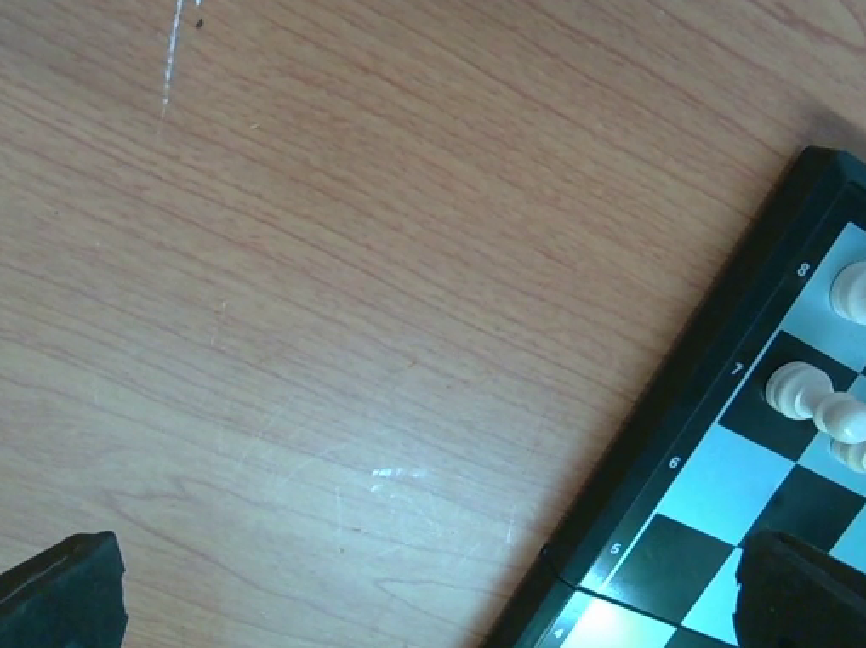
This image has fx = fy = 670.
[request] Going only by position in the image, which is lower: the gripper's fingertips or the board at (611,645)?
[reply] The board at (611,645) is lower in the image.
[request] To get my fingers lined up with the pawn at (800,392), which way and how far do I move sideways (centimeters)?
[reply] Around 10.0 cm to the right.
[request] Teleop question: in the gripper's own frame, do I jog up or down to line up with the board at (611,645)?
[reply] It's down.
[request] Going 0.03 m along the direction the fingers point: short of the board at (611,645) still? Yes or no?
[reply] yes
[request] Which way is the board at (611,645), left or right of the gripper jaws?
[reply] Going by the photo, right.
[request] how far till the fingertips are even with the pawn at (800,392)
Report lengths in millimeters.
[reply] 84 mm ahead.
